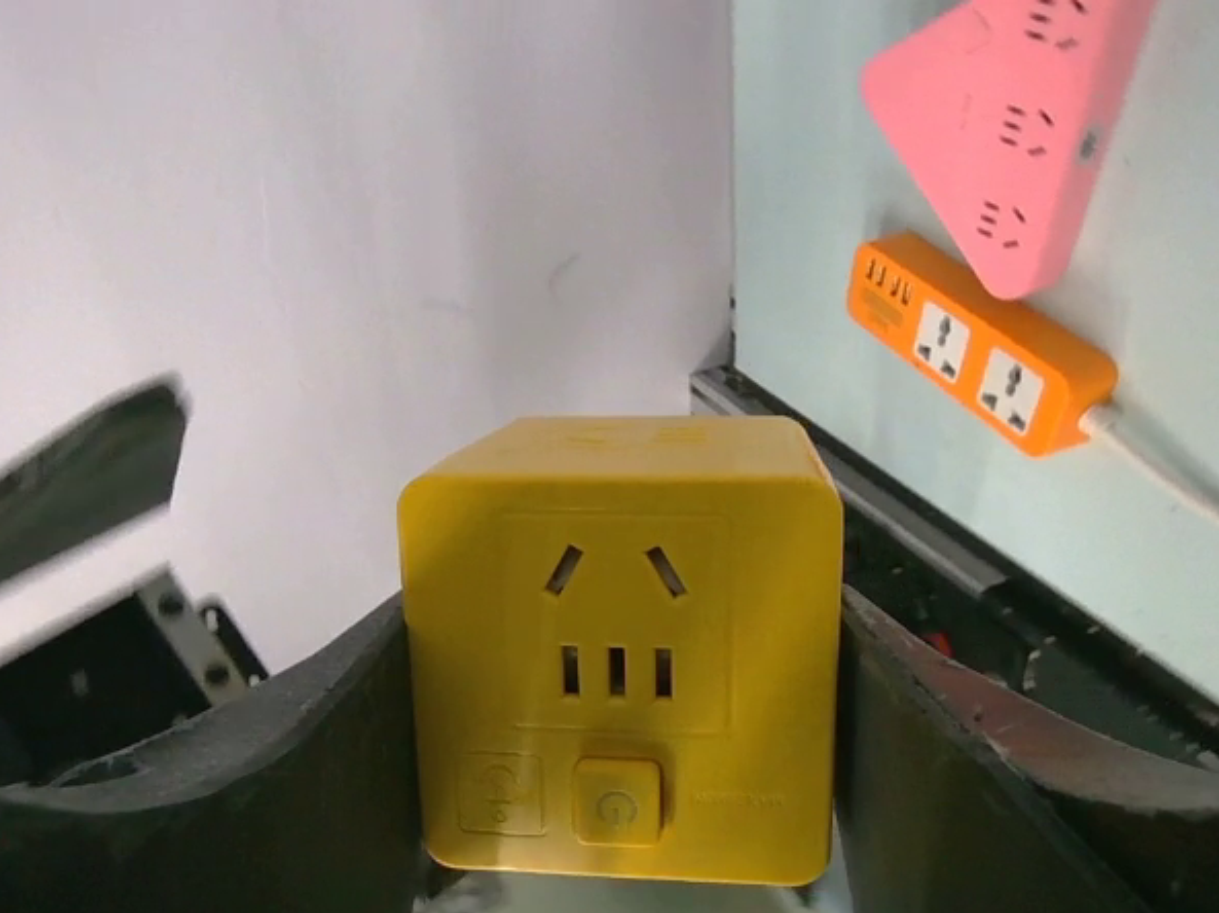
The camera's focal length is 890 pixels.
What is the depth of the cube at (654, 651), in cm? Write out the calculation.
True size ≈ 5.7 cm
Edges: (410, 651), (837, 651)
Size in the image = 837 - 410 = 427 px
Distance from the camera = focal length · true size / size in the image = 890 · 5.7 / 427 = 11.9 cm
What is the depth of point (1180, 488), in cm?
38.1
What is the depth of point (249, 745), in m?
0.08
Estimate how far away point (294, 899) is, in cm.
8.0
